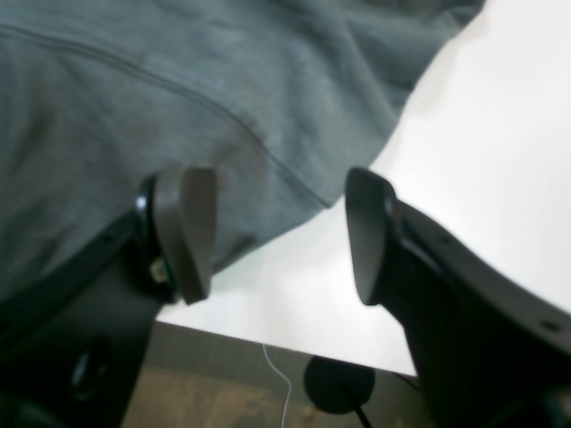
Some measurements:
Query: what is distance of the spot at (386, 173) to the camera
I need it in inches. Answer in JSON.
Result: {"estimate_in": 7}
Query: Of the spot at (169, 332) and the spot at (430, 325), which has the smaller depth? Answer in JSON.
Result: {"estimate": "spot at (430, 325)"}
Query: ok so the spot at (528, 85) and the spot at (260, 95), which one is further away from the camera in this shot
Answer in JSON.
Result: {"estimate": "spot at (528, 85)"}
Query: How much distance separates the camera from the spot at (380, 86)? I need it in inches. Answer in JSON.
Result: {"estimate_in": 7}
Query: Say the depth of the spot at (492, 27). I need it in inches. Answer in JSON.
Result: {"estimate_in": 7}
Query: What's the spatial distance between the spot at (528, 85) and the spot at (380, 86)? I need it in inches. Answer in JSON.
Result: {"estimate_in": 4}
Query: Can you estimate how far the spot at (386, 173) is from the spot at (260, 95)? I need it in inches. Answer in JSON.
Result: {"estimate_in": 3}
